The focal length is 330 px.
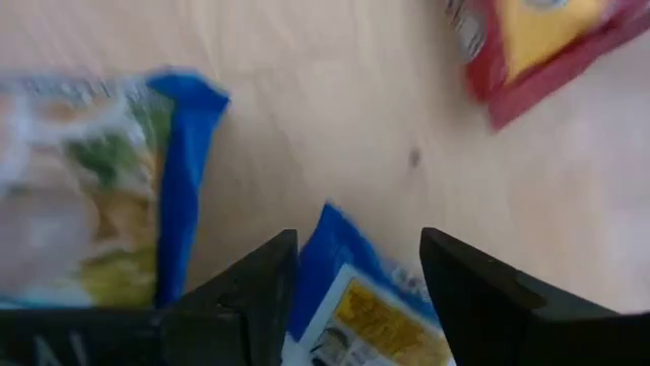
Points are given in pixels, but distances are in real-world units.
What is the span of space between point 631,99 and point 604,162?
0.097 ft

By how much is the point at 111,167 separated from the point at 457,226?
11.5 centimetres

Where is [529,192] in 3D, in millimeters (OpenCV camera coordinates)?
(83, 3, 133)

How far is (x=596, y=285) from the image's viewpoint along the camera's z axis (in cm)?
14.4

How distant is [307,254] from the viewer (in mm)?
105

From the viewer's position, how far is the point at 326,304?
0.094m

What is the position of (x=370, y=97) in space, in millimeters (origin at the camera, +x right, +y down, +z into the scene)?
(15, -31, 116)

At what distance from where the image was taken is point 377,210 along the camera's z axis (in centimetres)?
11.9

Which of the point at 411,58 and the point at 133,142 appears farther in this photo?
the point at 411,58

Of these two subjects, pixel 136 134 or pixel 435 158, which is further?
pixel 435 158

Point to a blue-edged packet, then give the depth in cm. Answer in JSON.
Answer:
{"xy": [358, 304], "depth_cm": 9.3}

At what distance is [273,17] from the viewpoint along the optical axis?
107mm

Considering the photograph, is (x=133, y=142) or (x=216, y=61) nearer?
(x=133, y=142)

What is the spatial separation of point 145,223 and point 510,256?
0.132m

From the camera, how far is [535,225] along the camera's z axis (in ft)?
0.442

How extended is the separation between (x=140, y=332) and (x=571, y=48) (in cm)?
13.8

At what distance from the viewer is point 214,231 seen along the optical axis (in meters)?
0.107

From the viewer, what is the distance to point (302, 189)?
11.3 centimetres
